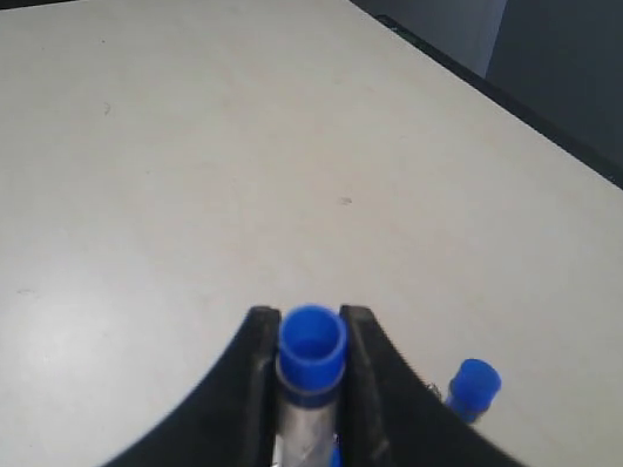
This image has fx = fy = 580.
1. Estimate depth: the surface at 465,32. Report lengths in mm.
983 mm
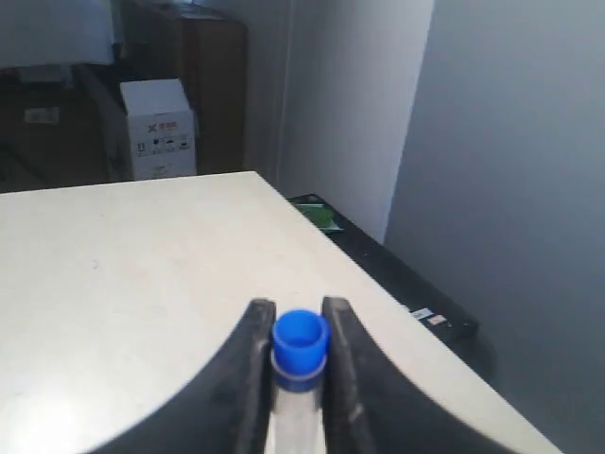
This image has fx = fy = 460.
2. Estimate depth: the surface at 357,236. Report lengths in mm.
1089 mm
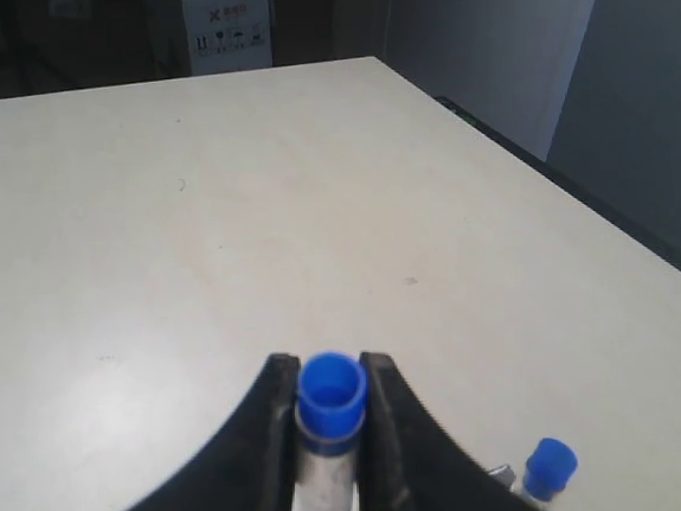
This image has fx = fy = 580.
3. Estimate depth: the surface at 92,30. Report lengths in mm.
1494 mm
